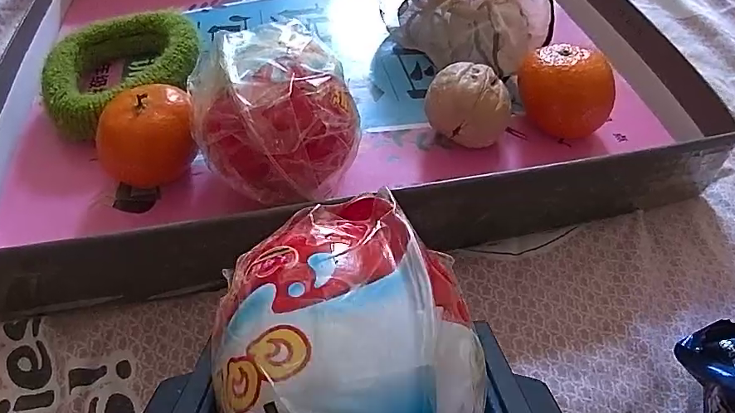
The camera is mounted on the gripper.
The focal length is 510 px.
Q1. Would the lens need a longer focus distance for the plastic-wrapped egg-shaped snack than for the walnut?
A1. no

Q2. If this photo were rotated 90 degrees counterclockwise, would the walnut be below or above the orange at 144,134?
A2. above

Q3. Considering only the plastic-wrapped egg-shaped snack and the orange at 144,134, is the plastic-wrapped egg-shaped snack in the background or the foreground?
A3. the foreground

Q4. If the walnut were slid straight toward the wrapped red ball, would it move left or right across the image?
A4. left

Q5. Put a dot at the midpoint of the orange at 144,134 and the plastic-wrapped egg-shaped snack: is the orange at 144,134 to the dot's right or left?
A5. left

